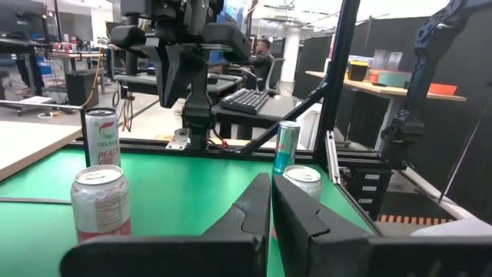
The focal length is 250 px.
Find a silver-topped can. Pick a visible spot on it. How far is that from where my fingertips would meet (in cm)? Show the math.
Where the fingertips would meet: at (271, 184), depth ≈ 11.0 cm
Silver-topped can: at (289, 128), depth ≈ 60.4 cm
Forward = object depth - fingertip depth = 60.4 - 11.0 = 49.4 cm
Right of the fingertips ≈ 9.0 cm
Down from the fingertips ≈ -5.0 cm
Total distance = sqrt(forward^2 + right^2 + down^2) = sqrt(49.4^2 + 9.0^2 + (-5.0)^2) = 50.5 cm
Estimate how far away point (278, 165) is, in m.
0.637
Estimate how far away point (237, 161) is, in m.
0.699
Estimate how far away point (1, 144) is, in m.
0.315
